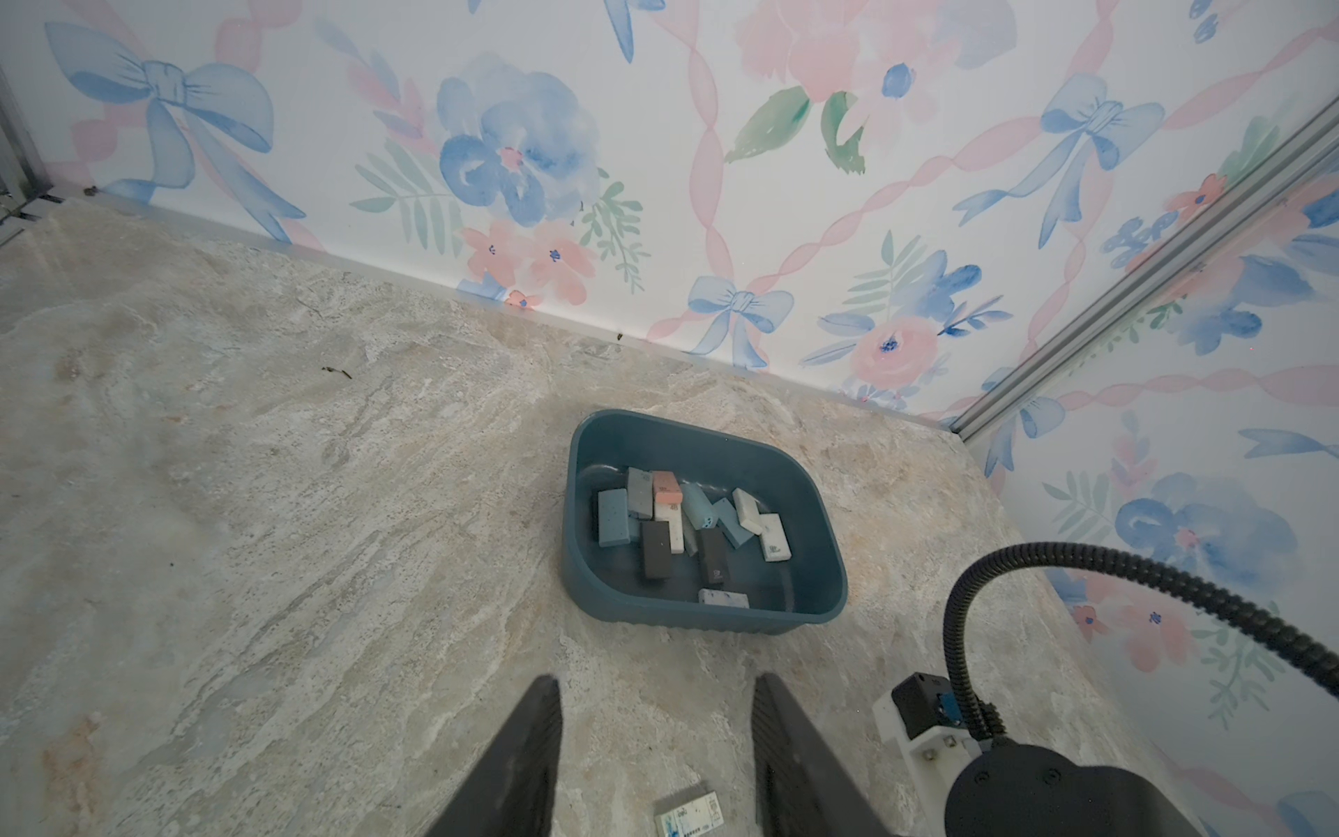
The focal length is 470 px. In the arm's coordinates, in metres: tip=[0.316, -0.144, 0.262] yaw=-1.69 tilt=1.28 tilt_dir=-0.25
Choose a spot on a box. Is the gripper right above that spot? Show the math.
Box: at (695, 617)
Spot straight below the gripper: below the image
Offset right in the image ≈ 0.114 m
Offset up in the image ≈ 0.115 m
Image right, in the arm's axes = (cos(yaw), sin(yaw)) = (cos(-1.69), sin(-1.69)) = (-0.119, -0.993)
Image up, in the arm's axes = (-sin(yaw), cos(yaw)) = (0.993, -0.119)
Move = offset right · image right + offset up · image up = 0.114 · (-0.119, -0.993) + 0.115 · (0.993, -0.119) = (0.101, -0.127) m
Goal = tip + move = (0.316, -0.144) + (0.101, -0.127) = (0.417, -0.271) m
Distance to move = √(0.101² + (-0.127)²) = 0.162 m
Lined up (within 0.02 m)? 0.162 ≥ 0.02, so no
